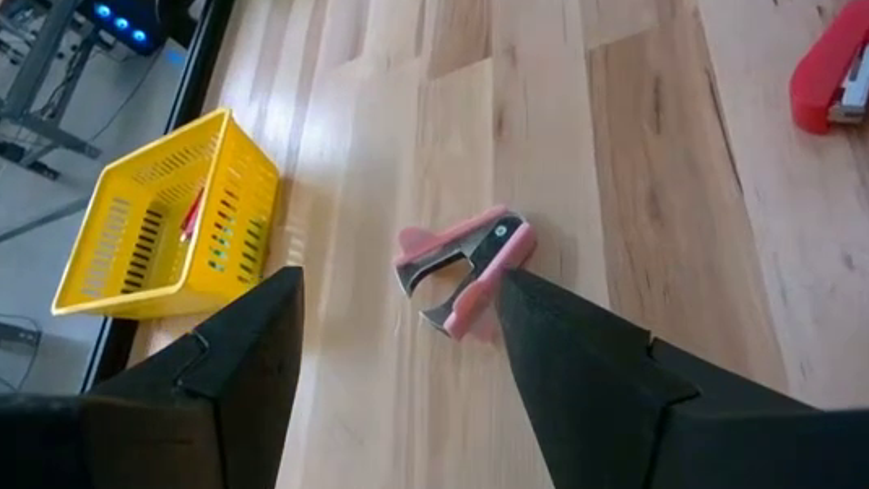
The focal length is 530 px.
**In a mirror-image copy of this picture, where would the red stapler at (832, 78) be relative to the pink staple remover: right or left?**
left

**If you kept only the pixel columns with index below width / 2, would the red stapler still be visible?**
no

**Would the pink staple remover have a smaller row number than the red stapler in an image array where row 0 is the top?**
no

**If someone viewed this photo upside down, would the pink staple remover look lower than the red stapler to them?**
no

